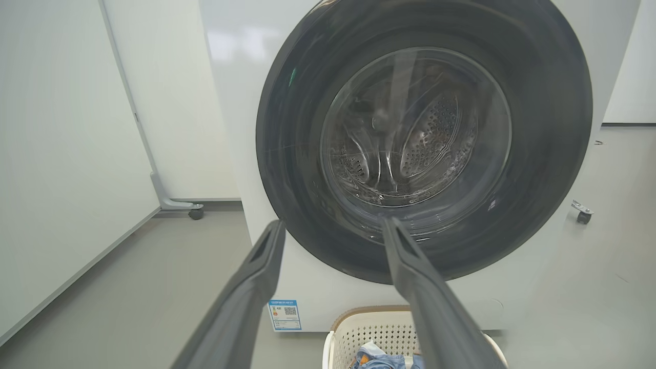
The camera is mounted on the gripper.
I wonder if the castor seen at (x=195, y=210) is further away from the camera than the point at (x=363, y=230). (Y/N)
Y
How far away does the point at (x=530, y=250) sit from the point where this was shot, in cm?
Approximately 48.4 cm.
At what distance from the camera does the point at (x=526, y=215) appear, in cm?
Its depth is about 40.7 cm.
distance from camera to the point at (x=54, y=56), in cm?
It's 68.3 cm away.
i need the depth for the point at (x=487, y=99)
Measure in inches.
Roughly 14.7 in.
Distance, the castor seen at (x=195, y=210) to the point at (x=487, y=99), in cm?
The distance is about 118.7 cm.
